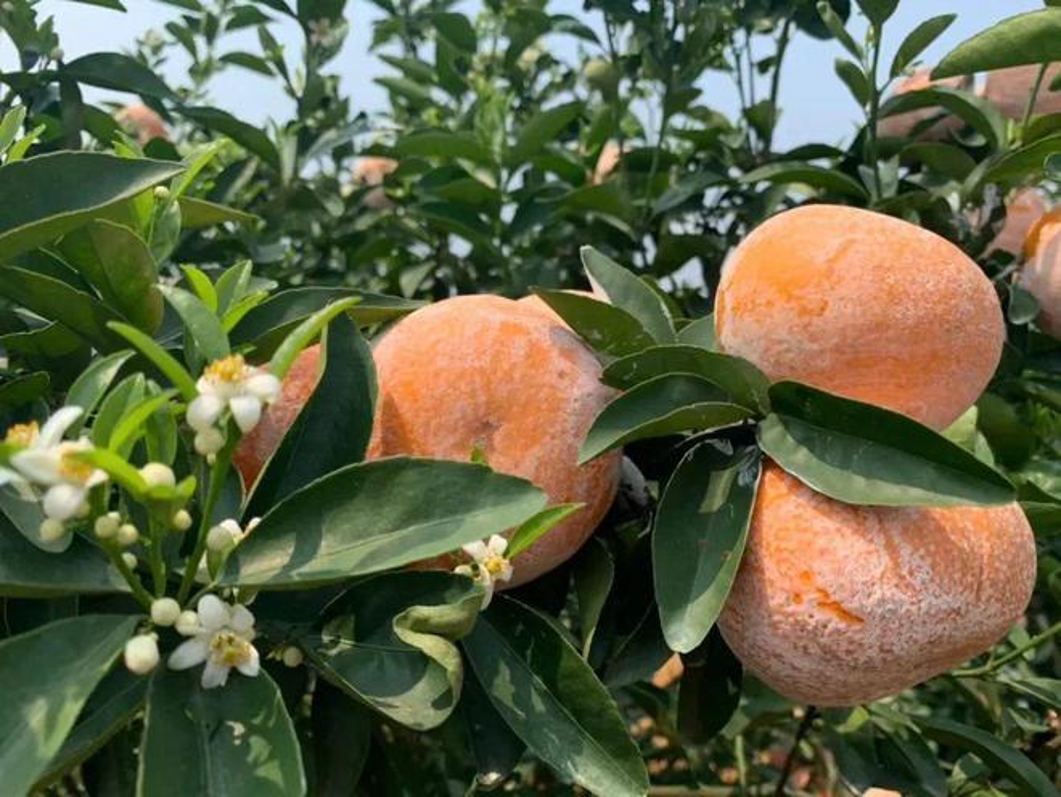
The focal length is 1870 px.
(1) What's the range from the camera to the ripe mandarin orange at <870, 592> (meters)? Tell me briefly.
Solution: Around 0.464m.
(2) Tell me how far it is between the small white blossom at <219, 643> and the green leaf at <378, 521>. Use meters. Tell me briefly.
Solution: roughly 0.046m
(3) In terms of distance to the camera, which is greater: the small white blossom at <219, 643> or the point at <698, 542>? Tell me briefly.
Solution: The point at <698, 542> is more distant.
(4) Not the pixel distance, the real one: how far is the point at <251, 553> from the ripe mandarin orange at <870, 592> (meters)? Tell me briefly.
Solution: Looks like 0.154m.
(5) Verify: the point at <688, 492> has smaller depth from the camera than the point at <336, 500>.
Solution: no
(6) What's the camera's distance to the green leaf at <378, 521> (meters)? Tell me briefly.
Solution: Somewhere near 0.430m.
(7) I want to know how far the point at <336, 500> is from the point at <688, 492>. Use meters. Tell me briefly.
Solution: 0.111m
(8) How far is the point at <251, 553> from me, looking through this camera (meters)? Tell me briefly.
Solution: The point at <251, 553> sits about 0.425m away.
